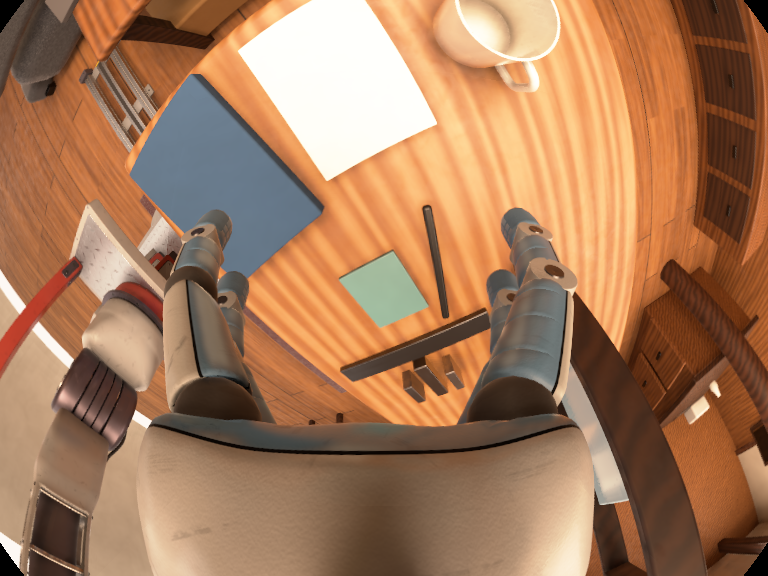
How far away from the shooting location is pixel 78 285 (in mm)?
1232

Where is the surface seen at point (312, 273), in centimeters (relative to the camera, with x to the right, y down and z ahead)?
(-11.4, -2.3, 43.4)

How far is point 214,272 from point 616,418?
0.343 m

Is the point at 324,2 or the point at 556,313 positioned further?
the point at 324,2

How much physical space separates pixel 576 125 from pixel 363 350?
555 millimetres

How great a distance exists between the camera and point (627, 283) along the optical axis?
478mm

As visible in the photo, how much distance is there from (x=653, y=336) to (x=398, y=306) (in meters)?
2.302

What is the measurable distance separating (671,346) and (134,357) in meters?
2.613

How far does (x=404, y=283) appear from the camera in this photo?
0.444 metres

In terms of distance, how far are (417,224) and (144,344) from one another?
1.556 feet

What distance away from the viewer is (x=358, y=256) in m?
0.419

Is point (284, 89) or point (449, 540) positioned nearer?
point (449, 540)

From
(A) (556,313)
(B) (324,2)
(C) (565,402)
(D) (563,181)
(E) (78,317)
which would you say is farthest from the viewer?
(E) (78,317)

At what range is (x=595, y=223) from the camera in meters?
0.387

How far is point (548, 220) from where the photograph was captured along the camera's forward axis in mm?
386

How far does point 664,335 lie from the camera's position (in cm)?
126.2

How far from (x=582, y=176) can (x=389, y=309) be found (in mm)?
398

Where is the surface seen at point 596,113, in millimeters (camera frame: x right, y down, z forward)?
(319, -262, 271)

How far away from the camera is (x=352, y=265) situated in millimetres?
428

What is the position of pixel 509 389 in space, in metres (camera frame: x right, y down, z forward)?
(0.023, 0.018, 0.045)

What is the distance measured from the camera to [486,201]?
1.209 feet

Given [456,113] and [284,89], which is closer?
[284,89]

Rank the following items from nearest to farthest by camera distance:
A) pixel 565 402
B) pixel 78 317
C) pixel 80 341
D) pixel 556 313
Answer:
pixel 556 313 < pixel 565 402 < pixel 78 317 < pixel 80 341
